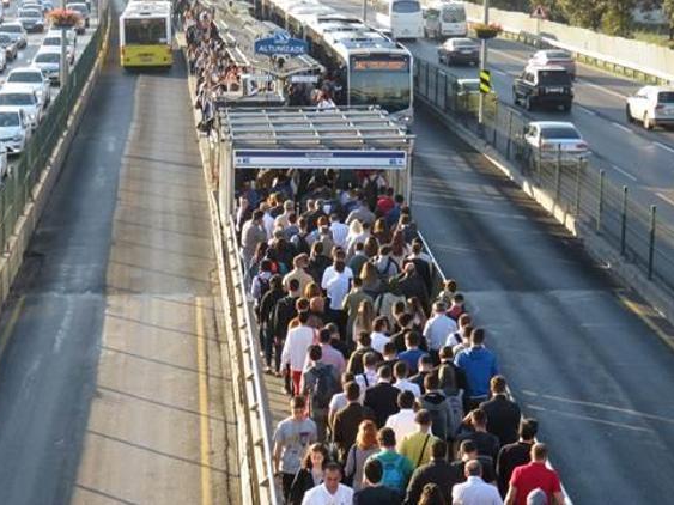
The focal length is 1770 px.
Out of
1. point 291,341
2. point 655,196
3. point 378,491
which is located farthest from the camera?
point 655,196

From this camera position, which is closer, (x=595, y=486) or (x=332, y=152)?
(x=595, y=486)

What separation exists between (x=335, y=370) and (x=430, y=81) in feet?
146

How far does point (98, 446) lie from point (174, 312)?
25.6 feet

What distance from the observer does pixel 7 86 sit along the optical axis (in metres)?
54.2

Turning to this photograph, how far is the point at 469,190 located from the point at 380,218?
14.8 metres

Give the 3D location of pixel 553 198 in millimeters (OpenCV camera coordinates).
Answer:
(4639, -1166, 37857)

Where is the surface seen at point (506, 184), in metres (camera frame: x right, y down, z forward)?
(4.04, -1.61, 42.04)

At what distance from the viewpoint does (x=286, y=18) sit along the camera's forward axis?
74.3m

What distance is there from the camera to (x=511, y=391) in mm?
23491

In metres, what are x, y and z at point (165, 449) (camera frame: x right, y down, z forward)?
(-2.03, 2.33, 20.92)

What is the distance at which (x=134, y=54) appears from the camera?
7274 centimetres

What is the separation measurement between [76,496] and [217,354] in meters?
6.78

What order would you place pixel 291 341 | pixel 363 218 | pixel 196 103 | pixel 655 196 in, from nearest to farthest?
pixel 291 341, pixel 363 218, pixel 655 196, pixel 196 103

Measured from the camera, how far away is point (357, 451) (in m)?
14.9

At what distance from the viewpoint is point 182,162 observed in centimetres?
4671

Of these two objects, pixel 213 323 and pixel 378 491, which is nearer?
pixel 378 491

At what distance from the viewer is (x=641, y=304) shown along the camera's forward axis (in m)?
28.9

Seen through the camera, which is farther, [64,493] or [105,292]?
[105,292]

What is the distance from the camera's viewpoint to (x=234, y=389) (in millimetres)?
23223

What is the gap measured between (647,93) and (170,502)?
38.9 meters

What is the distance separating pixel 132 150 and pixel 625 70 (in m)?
33.6

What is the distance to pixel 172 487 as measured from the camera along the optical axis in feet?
63.8
